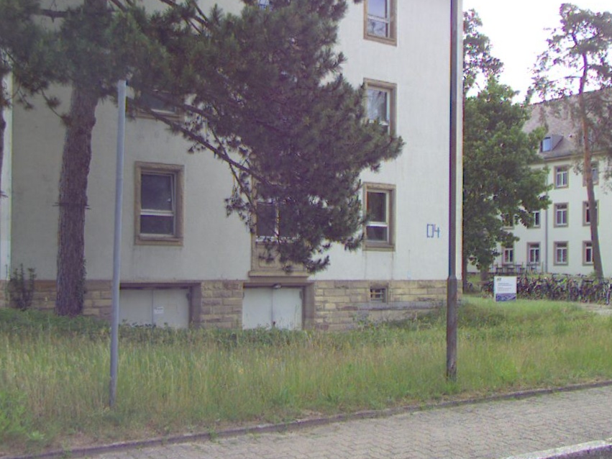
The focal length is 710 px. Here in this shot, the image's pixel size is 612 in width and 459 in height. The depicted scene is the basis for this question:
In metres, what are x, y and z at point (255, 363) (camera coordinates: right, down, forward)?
(-0.54, 1.36, 7.40)

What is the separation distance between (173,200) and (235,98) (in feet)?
25.2

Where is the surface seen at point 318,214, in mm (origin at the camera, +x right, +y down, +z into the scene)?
(222, -280, 14150)

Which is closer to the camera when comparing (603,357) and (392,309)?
(603,357)

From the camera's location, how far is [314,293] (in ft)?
76.4

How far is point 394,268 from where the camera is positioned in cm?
2555

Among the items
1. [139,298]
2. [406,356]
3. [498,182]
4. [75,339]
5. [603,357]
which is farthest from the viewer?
[498,182]

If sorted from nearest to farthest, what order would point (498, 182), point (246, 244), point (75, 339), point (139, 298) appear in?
point (75, 339) < point (139, 298) < point (246, 244) < point (498, 182)

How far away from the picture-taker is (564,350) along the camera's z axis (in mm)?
10454

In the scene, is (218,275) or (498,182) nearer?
(218,275)

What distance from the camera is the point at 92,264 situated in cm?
1877

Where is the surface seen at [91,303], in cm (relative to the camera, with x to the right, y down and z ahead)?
(-583, 194, 1870)

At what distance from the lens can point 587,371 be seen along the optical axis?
9286 millimetres

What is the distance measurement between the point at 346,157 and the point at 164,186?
12.2m

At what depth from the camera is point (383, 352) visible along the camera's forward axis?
8421mm

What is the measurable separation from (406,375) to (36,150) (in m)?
13.3

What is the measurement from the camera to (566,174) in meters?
69.5

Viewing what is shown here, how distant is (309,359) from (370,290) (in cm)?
1724

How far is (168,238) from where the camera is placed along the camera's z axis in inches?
794

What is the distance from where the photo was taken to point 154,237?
19.9 metres

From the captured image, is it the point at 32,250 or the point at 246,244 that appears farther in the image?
the point at 246,244

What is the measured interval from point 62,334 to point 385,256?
16.3 m

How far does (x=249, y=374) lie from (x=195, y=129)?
35.5 feet
